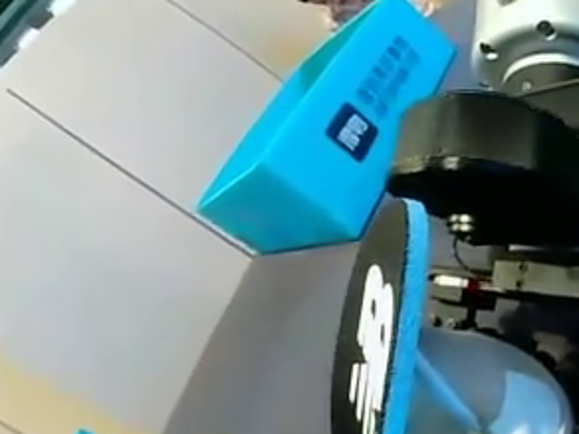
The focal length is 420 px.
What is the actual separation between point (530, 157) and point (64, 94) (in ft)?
5.783

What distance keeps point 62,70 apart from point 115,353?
115.0 centimetres

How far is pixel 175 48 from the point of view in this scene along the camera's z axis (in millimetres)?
1753

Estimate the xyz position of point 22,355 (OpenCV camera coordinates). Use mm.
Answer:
(-970, 436, 1217)

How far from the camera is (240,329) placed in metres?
0.596

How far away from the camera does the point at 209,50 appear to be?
1.831m

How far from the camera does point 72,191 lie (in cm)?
143.8

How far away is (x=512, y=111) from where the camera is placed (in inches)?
4.32

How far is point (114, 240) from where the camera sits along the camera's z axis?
147.7cm

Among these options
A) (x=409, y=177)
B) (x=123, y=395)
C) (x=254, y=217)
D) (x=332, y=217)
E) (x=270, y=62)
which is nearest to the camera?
(x=409, y=177)

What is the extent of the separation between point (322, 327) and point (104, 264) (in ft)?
4.128

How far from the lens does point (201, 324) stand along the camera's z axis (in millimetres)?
1571

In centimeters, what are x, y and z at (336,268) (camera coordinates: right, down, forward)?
(5.2, 5.8, 46.7)

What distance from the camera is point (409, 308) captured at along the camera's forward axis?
8.8cm

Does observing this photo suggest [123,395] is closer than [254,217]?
No

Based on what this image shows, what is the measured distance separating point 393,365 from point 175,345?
5.087 ft

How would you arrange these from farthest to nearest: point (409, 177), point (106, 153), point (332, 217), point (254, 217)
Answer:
point (106, 153) → point (254, 217) → point (332, 217) → point (409, 177)

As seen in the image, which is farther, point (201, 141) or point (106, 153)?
point (201, 141)

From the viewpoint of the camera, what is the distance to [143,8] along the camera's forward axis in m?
1.711

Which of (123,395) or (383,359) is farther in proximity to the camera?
(123,395)

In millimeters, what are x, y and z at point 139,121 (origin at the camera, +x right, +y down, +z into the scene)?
(-613, -401, 1616)

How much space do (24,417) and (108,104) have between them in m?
1.622

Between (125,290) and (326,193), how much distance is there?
1.232m
